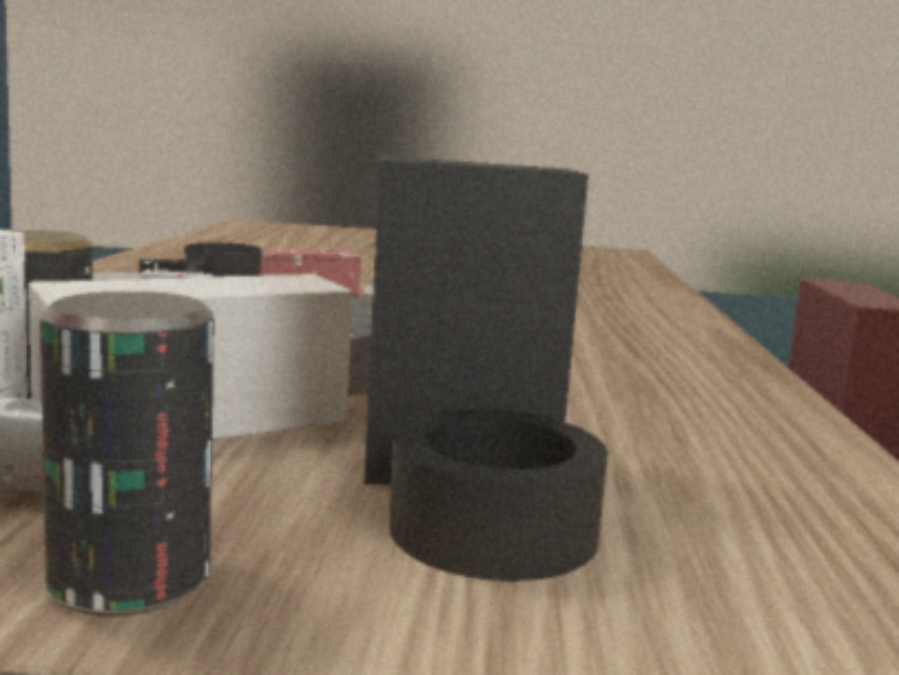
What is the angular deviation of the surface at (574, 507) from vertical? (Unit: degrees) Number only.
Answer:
0
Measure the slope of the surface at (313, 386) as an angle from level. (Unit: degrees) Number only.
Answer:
90
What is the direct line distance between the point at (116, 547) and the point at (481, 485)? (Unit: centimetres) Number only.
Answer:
15.3
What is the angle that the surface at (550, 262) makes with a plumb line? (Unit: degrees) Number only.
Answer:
0
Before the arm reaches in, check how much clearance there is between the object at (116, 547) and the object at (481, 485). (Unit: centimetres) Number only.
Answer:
8.8
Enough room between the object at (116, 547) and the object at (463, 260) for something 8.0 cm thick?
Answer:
Yes
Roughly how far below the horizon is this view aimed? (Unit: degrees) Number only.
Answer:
13
